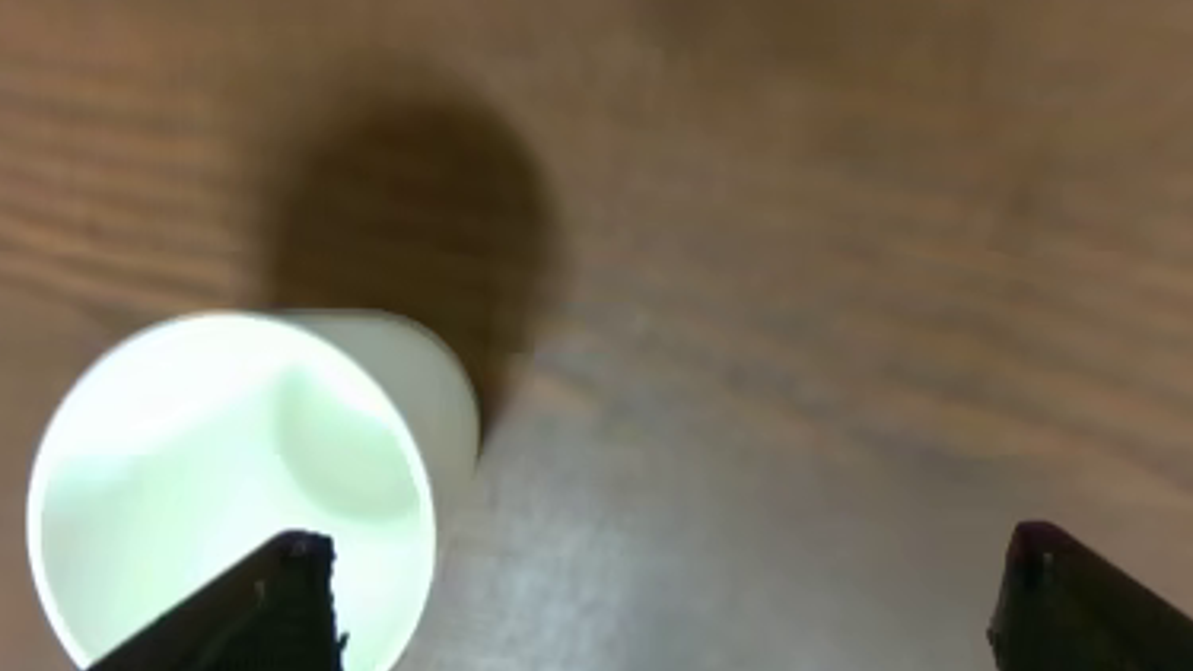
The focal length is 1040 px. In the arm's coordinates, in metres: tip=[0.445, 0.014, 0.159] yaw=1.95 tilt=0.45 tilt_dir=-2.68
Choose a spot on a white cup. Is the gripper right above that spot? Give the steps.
White cup: at (249, 424)
Going straight down, the gripper lands at: (665, 341)
Error right in the picture ~ -0.100 m
Error up in the picture ~ -0.017 m
Picture right, in the arm's axes = (cos(yaw), sin(yaw)) = (cos(1.95), sin(1.95)) = (-0.370, 0.929)
Picture up, in the arm's axes = (-sin(yaw), cos(yaw)) = (-0.929, -0.370)
Move = error right * picture right + error up * picture up = -0.100 * (-0.370, 0.929) + (-0.017) * (-0.929, -0.370) = (0.053, -0.087) m
New position = tip + move = (0.445, 0.014) + (0.053, -0.087) = (0.498, -0.073) m
Distance to move = sqrt(0.053**2 + (-0.087)**2) = 0.102 m
Lined up (within 0.02 m)? 0.102 >= 0.02, so no
